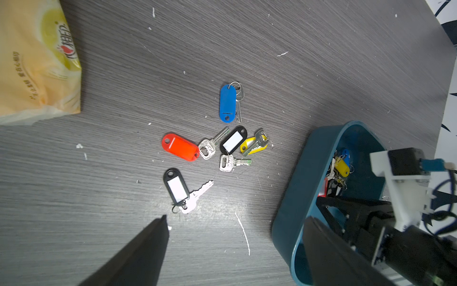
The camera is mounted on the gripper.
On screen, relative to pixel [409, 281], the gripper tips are higher.
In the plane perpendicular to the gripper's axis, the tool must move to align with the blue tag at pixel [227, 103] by 0.6 cm to the left and 2.8 cm up.
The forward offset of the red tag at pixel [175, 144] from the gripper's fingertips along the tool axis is 11.4 cm.
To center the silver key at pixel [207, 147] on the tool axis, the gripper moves 3.4 cm to the left and 2.2 cm down.
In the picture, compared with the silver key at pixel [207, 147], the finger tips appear lower.
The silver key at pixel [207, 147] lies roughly 13.5 cm from the fingertips.
